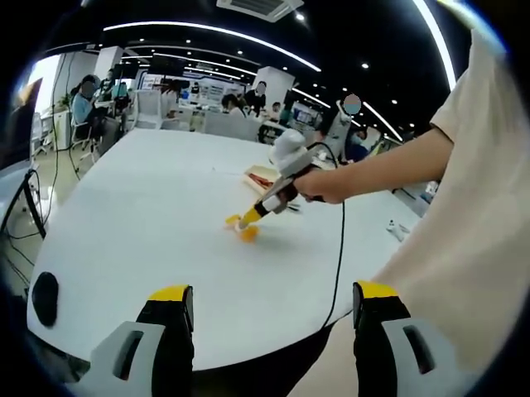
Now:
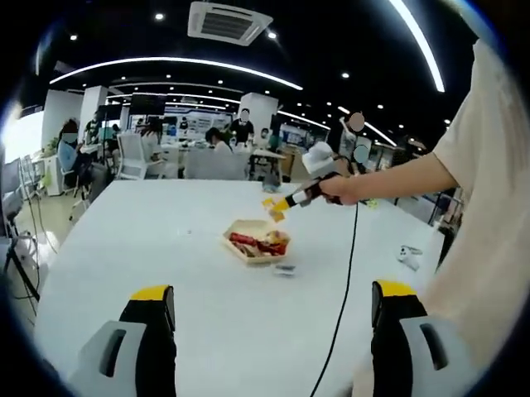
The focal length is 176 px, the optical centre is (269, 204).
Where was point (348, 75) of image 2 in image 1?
[367, 66]
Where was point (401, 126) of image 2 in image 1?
[412, 124]
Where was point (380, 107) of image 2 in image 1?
[394, 102]
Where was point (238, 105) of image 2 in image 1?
[253, 77]
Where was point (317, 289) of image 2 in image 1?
[318, 225]
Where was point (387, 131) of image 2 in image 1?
[397, 127]
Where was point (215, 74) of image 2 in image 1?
[236, 45]
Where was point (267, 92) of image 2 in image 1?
[284, 68]
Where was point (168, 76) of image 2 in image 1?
[188, 41]
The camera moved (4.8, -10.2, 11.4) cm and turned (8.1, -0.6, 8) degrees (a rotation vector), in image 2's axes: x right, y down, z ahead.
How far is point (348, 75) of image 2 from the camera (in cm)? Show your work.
Same point in image 1: (367, 66)
Lens distortion: too large to triangulate
Depth ~ 281.5 cm
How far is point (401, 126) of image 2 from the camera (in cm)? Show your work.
Same point in image 1: (412, 124)
Lens distortion: too large to triangulate
Depth ~ 403.0 cm
